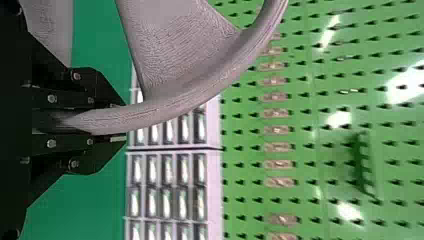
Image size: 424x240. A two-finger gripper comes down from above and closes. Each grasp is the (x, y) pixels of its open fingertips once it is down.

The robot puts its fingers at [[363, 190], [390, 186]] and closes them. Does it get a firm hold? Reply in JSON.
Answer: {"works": false, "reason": "off_balance"}

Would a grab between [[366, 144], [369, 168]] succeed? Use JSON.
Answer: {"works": false, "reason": "too_narrow"}

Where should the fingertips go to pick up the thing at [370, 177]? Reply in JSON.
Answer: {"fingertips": [[354, 164], [382, 160]]}

